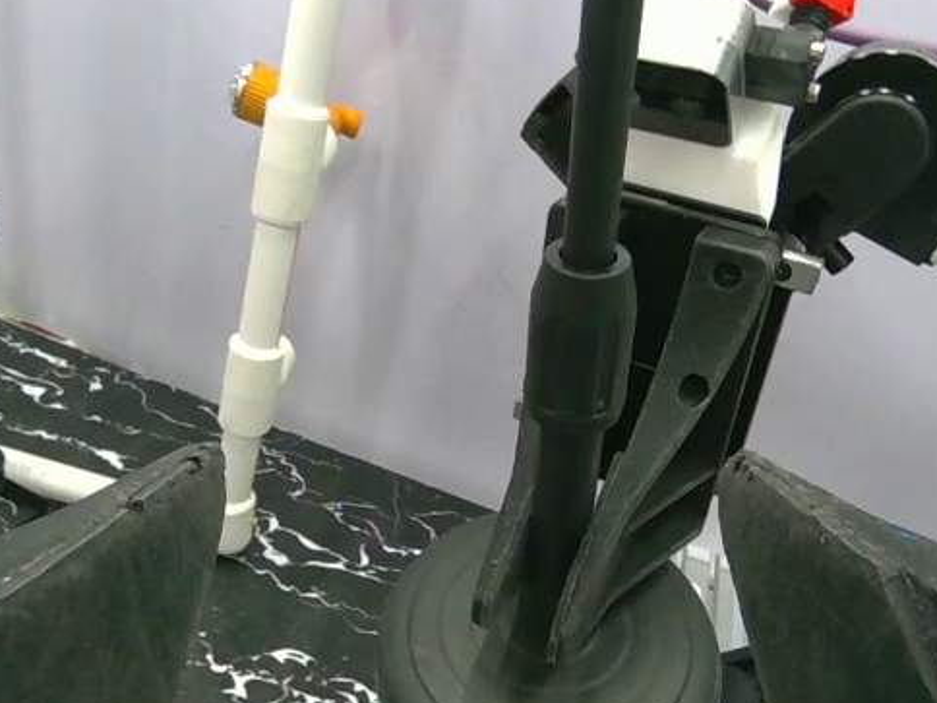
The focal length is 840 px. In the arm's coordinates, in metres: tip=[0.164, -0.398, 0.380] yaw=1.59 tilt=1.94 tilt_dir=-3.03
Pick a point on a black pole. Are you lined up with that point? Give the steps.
Black pole: at (614, 10)
Where the gripper would land, going straight down: below the picture
Error right in the picture ≈ 0.007 m
Error up in the picture ≈ 0.031 m
Picture right, in the arm's axes = (cos(yaw), sin(yaw)) = (cos(1.59), sin(1.59)) = (-0.019, 1.000)
Picture up, in the arm's axes = (-sin(yaw), cos(yaw)) = (-1.000, -0.019)
Move = error right * picture right + error up * picture up = 0.007 * (-0.019, 1.000) + 0.031 * (-1.000, -0.019) = (-0.031, 0.006) m
Goal = tip + move = (0.164, -0.398) + (-0.031, 0.006) = (0.133, -0.392) m
Distance to move = sqrt((-0.031)^2 + 0.006^2) = 0.032 m
Lined up (within 0.02 m)? 0.032 >= 0.02, so no
